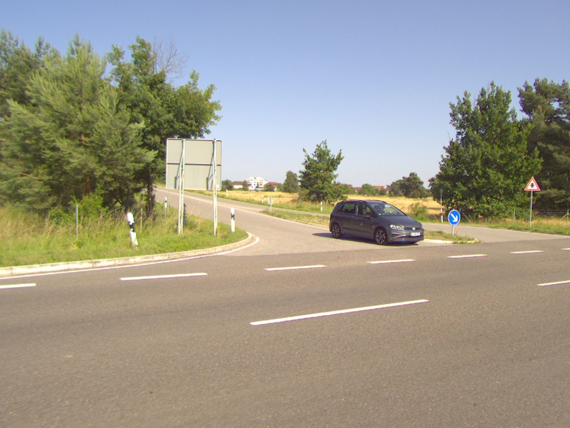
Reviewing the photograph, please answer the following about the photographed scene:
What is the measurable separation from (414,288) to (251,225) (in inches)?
606

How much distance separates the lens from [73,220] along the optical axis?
1317 cm

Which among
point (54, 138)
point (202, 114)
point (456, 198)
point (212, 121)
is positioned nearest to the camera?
point (54, 138)

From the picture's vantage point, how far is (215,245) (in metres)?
13.1

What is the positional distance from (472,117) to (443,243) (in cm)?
2310

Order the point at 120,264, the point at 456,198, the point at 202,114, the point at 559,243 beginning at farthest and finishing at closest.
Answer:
1. the point at 456,198
2. the point at 202,114
3. the point at 559,243
4. the point at 120,264

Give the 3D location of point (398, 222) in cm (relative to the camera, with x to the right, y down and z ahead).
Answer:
(406, 30, 1499)

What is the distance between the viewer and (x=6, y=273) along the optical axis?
8.25 metres

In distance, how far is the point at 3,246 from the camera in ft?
34.8

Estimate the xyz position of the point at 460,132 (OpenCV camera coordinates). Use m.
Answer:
(15.14, -6.77, 36.05)

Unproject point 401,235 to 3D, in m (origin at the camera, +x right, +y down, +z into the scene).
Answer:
(4.17, 0.75, 15.05)

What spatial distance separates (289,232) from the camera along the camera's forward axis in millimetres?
18432

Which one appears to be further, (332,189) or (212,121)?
(332,189)

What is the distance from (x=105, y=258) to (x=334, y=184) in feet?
128

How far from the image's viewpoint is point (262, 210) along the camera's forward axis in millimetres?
33294

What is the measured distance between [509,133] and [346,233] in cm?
2221

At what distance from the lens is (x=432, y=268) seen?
9638 millimetres

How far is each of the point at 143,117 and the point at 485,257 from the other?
14.4m

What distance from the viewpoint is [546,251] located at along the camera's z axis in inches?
515

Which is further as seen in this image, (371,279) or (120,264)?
(120,264)

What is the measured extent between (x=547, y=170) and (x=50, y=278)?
52709 mm

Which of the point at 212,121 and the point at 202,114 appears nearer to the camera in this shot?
the point at 202,114

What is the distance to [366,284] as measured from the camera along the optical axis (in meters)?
7.70
